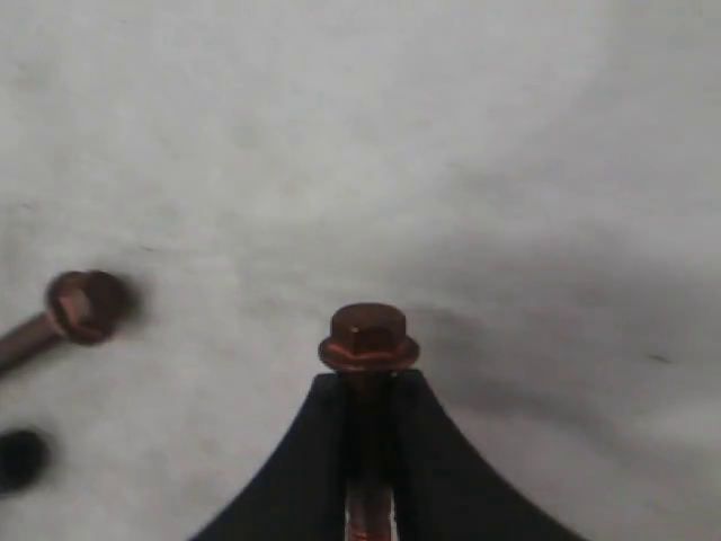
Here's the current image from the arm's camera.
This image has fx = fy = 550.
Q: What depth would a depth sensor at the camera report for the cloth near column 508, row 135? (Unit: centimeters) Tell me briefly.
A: Its depth is about 14.9 cm.
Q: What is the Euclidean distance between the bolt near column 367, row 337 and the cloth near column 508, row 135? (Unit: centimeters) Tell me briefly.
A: About 7.7 cm apart.
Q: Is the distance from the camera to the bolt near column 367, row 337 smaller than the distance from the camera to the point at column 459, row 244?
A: yes
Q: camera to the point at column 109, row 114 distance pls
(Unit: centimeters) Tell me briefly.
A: 15.1 cm from the camera.
